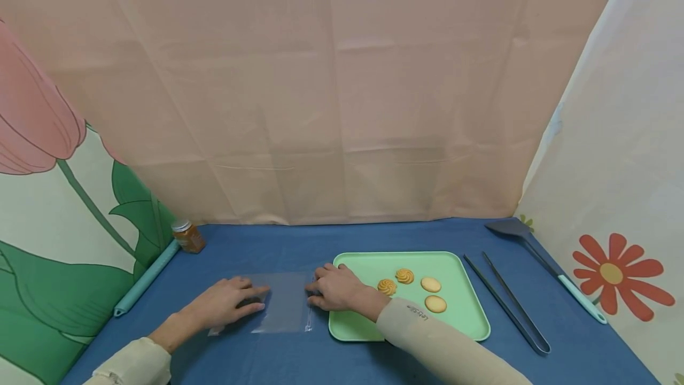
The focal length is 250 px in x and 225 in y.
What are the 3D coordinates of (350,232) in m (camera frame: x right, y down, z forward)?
(0.012, 0.130, 0.740)

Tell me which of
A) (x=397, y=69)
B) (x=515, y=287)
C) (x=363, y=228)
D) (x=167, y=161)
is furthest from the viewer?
(x=363, y=228)

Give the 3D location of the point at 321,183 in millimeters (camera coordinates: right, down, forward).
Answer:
(-64, -26, 649)

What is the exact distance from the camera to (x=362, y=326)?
1.618 feet

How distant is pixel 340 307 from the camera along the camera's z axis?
0.463m

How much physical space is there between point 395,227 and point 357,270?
0.738ft

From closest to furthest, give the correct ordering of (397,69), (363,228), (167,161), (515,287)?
(397,69) < (515,287) < (167,161) < (363,228)

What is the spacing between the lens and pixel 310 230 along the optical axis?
0.752m

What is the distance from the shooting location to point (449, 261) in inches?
24.49

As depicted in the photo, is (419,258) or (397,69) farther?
(419,258)

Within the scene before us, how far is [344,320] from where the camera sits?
505 mm

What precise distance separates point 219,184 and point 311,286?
0.381m

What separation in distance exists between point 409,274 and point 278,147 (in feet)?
1.457

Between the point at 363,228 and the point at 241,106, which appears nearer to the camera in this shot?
the point at 241,106

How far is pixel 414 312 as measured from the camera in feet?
1.260

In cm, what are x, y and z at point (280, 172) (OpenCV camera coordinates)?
(-16.6, -5.5, 63.2)

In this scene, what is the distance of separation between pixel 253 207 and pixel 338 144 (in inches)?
13.08

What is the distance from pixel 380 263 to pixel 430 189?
0.249 m

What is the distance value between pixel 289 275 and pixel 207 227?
0.346m

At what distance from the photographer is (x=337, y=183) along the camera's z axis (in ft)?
2.135

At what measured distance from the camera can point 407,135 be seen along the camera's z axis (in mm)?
556

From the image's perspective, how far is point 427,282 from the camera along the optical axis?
0.577 metres

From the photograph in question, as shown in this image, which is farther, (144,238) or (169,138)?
(144,238)
